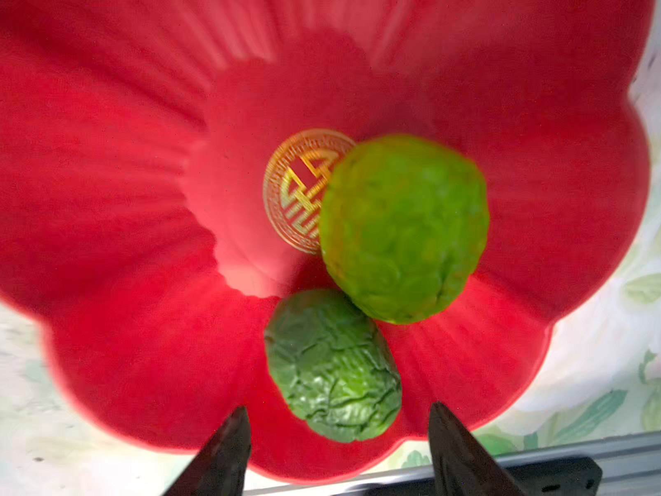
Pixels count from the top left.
> Find the left/right offset of the red flower-shaped plate near <105, 215> relative to the tips of the gripper. No need to be exact.
10 cm left.
> In gripper coordinates, how is the bumpy green toy fruits near <403, 227> offset from the fingertips? No need to be exact.
2 cm right; 5 cm up; 3 cm forward.
> Is the red flower-shaped plate near <105, 215> beyond where the jaws end up after a 3 cm advance along their pointing direction?
Yep.
